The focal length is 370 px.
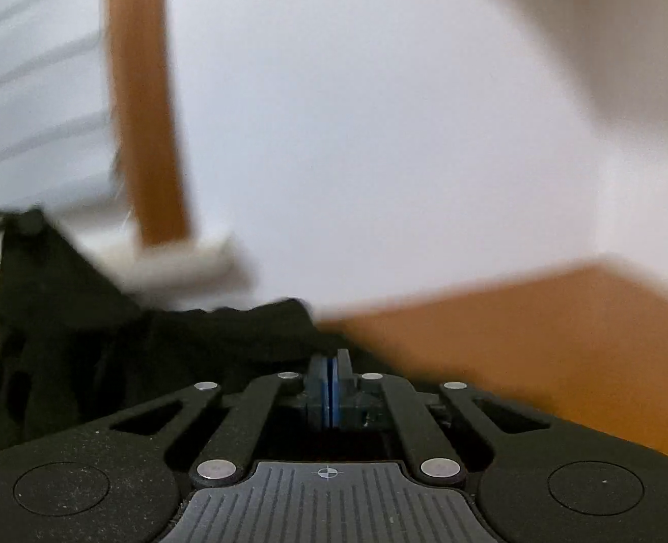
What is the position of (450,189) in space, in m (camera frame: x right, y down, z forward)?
(0.161, -0.111, 0.493)

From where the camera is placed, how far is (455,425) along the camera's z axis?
0.244 feet

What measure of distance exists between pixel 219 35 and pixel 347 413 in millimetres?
487

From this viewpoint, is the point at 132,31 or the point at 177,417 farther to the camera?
the point at 132,31

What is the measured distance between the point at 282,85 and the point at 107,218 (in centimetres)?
39.1

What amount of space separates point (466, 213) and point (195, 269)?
381mm

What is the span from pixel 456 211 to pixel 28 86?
874 millimetres

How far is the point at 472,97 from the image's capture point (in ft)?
1.495

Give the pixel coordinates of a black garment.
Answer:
(82, 349)

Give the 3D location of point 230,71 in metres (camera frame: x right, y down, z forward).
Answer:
(-0.128, -0.252, 0.415)

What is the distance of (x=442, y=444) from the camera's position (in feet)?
0.206

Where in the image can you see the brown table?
[550, 334]

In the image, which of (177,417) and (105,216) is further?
(105,216)

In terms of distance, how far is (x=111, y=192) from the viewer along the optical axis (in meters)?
0.524

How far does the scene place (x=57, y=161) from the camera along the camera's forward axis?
0.590 meters

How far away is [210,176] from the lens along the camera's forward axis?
0.450 meters

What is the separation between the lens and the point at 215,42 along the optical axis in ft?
1.331

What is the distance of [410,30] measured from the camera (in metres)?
0.423
